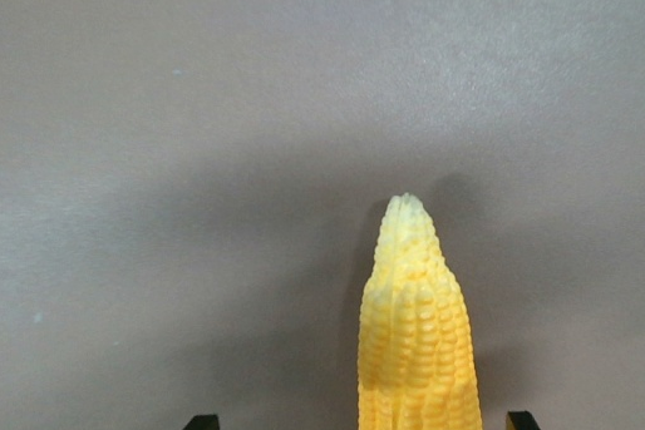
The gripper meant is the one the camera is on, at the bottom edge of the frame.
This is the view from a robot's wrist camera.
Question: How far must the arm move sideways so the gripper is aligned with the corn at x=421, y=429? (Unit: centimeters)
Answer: Right by 1.9 centimeters

